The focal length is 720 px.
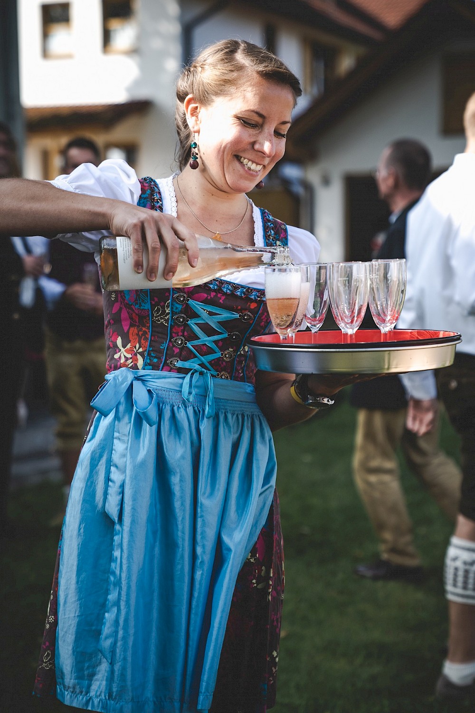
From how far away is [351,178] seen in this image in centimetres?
1575

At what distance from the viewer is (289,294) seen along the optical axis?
1628 millimetres

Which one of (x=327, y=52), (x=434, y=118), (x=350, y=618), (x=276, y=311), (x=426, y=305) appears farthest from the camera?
(x=327, y=52)

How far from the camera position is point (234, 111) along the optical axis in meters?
1.77

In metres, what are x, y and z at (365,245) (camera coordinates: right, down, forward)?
(2.53, -2.19, 14.19)

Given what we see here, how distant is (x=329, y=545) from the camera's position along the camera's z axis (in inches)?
177

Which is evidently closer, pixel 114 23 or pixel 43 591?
pixel 43 591

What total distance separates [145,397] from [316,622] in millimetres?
2265

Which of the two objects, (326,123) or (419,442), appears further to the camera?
(326,123)

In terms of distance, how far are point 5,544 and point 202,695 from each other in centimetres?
306

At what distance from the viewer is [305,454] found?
258 inches

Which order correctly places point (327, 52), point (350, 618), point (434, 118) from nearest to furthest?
point (350, 618) → point (434, 118) → point (327, 52)

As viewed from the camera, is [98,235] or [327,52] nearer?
[98,235]

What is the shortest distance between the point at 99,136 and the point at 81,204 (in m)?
15.7

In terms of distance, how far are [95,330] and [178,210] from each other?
9.85 ft

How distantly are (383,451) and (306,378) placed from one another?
253cm

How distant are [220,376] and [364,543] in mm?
3066

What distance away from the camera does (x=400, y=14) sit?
2311 cm

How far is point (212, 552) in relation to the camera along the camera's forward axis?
1.73 metres

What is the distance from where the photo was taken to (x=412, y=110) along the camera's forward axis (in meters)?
14.6

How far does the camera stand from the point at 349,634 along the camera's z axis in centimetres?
340

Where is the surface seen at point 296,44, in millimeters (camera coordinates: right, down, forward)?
(1588, -8377, 19234)

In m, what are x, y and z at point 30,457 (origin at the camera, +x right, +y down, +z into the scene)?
(-1.81, 0.89, 6.28)
